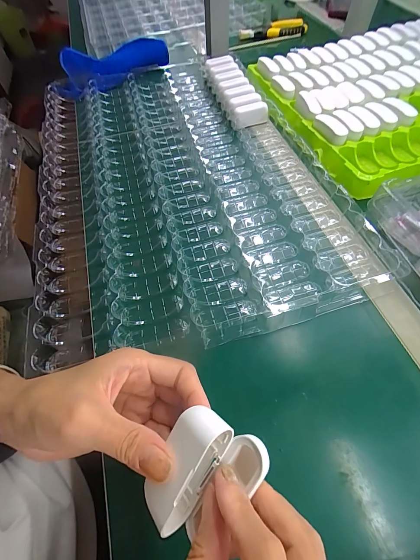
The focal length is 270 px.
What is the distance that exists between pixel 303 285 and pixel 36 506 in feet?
1.140

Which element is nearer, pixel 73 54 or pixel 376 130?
pixel 376 130

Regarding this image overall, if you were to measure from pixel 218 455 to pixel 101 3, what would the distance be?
121.9cm

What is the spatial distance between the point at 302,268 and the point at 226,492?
23.7cm

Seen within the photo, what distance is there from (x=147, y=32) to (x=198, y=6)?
0.147m

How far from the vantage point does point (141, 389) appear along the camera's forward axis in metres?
0.188

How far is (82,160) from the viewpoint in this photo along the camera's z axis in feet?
1.424

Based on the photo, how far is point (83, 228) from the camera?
360 millimetres

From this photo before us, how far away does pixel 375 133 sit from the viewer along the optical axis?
40.5cm

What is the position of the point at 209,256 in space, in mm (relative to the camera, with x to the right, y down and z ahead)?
(0, -29, 333)

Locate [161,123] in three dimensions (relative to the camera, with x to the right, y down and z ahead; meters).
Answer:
(-0.087, -0.281, 0.482)

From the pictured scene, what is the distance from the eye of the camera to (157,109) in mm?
506

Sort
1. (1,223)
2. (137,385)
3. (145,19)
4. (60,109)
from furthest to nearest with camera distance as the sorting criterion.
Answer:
(1,223), (145,19), (60,109), (137,385)

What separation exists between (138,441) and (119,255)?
22.6 centimetres

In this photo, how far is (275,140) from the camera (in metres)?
0.442

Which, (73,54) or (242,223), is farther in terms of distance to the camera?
(73,54)

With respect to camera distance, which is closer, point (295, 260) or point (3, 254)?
point (295, 260)

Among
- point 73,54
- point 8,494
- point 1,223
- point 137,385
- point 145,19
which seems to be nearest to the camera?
point 137,385

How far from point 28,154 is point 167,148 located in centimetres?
115.3

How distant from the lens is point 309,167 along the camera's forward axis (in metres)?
0.387

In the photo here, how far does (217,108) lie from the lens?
48.6 cm

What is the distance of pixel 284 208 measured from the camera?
14.21 inches

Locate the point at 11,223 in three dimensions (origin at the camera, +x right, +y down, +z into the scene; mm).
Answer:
(-603, -171, 817)
